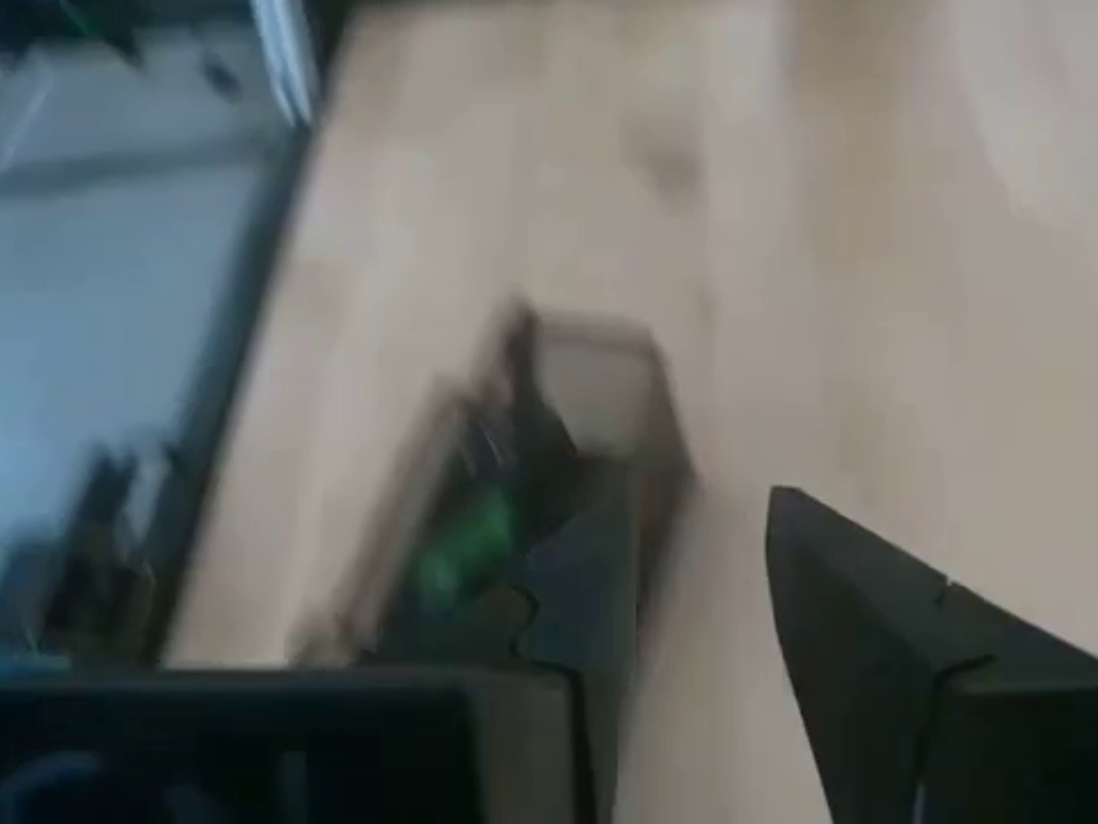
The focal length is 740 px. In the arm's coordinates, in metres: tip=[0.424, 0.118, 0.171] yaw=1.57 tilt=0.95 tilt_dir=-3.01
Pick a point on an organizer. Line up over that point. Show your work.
Organizer: pixel (497, 495)
Spot straight below the gripper: (763, 740)
Gap right in the picture ≈ -0.099 m
Gap up in the picture ≈ 0.092 m
Picture right, in the arm's axes = (cos(yaw), sin(yaw)) = (cos(1.57), sin(1.57)) = (0.001, 1.000)
Picture up, in the arm's axes = (-sin(yaw), cos(yaw)) = (-1.000, 0.001)
Move = gap right × picture right + gap up × picture up = -0.099 × (0.001, 1.000) + 0.092 × (-1.000, 0.001) = (-0.092, -0.099) m
Goal = tip + move = (0.424, 0.118) + (-0.092, -0.099) = (0.332, 0.019) m
Length of the move = √((-0.092)² + (-0.099)²) = 0.135 m
Lined up before the move (within 0.02 m)? 0.135 ≥ 0.02, so no
